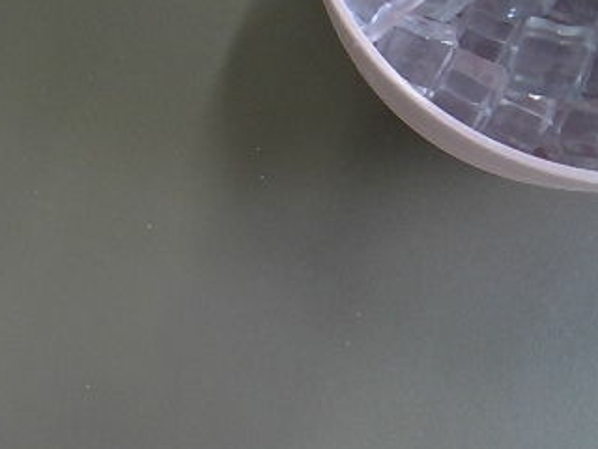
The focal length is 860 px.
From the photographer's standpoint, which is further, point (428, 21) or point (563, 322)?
point (563, 322)

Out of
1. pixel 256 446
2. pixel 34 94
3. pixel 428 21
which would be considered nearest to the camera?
pixel 428 21

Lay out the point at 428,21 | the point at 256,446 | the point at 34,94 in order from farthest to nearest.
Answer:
1. the point at 34,94
2. the point at 256,446
3. the point at 428,21

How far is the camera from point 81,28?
14.24 inches

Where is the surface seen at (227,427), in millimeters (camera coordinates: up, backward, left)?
(-80, -333, 28)

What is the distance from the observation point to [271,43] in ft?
1.197

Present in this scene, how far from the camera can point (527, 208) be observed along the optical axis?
357 mm

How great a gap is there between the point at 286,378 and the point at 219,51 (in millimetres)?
137

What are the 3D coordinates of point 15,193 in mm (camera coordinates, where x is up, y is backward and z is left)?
(13, -347, 115)

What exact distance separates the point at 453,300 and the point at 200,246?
102 millimetres

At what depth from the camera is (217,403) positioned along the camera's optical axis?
1.097 ft

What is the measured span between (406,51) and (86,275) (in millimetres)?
149

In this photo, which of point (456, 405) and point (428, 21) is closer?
point (428, 21)

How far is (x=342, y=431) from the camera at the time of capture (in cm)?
33.5

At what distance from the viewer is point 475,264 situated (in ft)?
1.152

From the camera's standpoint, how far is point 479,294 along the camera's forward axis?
349 millimetres

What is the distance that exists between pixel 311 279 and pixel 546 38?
0.121 metres

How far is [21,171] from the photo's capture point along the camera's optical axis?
1.143 ft

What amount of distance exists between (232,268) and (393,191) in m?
0.072

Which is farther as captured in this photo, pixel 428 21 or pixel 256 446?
pixel 256 446

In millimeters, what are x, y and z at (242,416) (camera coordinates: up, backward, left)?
(-75, -334, 22)

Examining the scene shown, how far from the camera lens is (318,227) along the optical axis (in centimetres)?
35.1

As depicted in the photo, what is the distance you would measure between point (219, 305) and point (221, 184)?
50 mm
